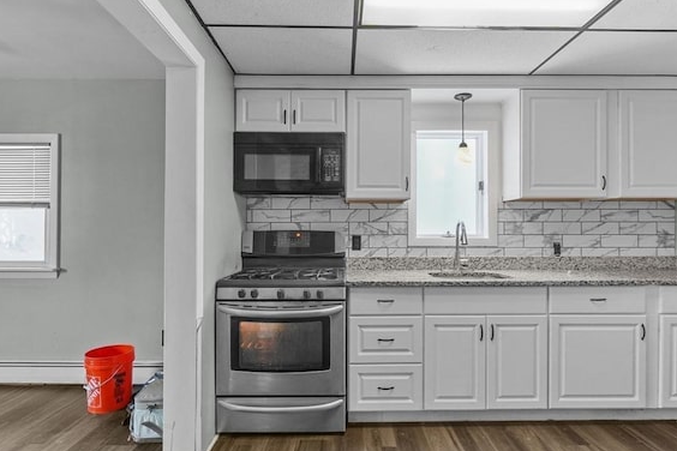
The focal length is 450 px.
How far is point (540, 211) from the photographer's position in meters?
3.40

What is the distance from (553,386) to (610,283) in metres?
0.71

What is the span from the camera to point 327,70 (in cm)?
296

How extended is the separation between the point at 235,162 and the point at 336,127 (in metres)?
0.72

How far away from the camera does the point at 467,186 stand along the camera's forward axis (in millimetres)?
3538

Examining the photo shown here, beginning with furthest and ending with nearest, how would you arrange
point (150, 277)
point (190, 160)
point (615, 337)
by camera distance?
point (150, 277), point (615, 337), point (190, 160)

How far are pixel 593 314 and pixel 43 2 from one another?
11.5ft

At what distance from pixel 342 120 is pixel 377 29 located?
793 mm

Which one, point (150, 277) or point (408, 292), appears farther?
point (150, 277)

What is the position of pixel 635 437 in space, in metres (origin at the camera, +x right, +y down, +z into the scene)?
(1.72, 1.23, 2.58)

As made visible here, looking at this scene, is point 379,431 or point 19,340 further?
point 19,340

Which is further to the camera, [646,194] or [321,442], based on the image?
[646,194]

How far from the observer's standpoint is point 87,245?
350 centimetres

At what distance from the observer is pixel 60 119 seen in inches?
138

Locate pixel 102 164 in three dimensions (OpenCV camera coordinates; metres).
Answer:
(-1.81, -0.47, 3.50)

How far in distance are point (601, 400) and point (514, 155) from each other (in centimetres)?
166

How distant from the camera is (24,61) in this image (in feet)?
10.3

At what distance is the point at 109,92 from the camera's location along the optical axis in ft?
11.5

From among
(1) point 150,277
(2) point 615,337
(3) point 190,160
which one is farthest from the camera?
(1) point 150,277

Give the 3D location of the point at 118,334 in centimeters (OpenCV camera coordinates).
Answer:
(-169, 83, 351)

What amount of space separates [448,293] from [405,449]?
2.98 ft

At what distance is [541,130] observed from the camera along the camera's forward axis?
3048mm

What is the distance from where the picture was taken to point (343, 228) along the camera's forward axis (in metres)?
3.40
